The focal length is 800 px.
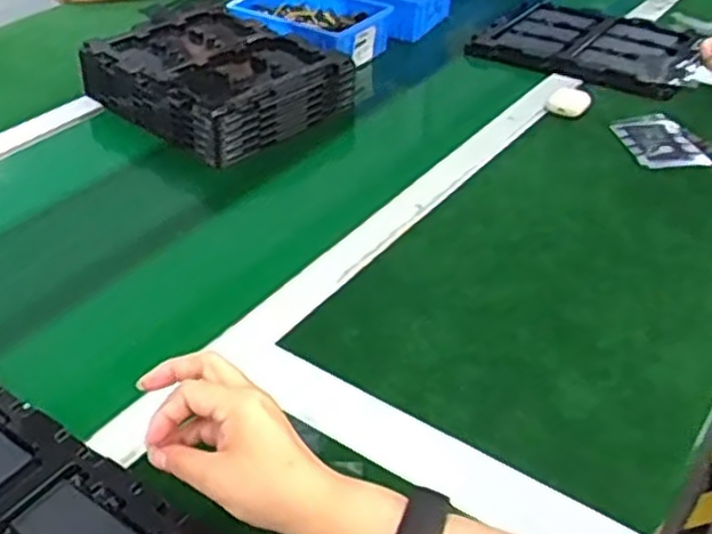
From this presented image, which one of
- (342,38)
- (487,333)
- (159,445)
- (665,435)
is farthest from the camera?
(342,38)

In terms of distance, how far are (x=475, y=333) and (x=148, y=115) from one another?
0.48m

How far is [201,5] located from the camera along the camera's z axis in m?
1.28

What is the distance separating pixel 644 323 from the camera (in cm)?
67.7

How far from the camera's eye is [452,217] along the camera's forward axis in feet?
2.58

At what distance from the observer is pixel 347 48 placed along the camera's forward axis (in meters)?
1.03

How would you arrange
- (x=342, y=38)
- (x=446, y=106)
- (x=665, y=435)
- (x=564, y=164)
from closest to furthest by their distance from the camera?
(x=665, y=435)
(x=564, y=164)
(x=342, y=38)
(x=446, y=106)

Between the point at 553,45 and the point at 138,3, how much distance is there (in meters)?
0.66

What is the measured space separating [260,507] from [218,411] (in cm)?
5.8

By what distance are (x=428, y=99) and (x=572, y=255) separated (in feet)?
1.82

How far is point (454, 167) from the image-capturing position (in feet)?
2.85

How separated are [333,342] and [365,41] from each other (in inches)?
23.08

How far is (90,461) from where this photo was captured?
1.730 ft

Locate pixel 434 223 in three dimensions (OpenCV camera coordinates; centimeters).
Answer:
(7.4, -4.2, 78.0)

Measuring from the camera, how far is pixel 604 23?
3.879 ft

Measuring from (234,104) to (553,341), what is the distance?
1.398ft

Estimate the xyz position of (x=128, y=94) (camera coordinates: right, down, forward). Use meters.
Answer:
(-0.270, -0.205, 0.934)

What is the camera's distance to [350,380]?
61.1 cm

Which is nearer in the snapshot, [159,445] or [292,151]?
[159,445]

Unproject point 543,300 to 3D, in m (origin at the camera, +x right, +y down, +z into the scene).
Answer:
(0.159, 0.029, 0.700)

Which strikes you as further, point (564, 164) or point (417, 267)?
point (564, 164)

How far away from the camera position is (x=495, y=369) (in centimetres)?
63.2

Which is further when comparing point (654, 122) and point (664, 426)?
point (654, 122)
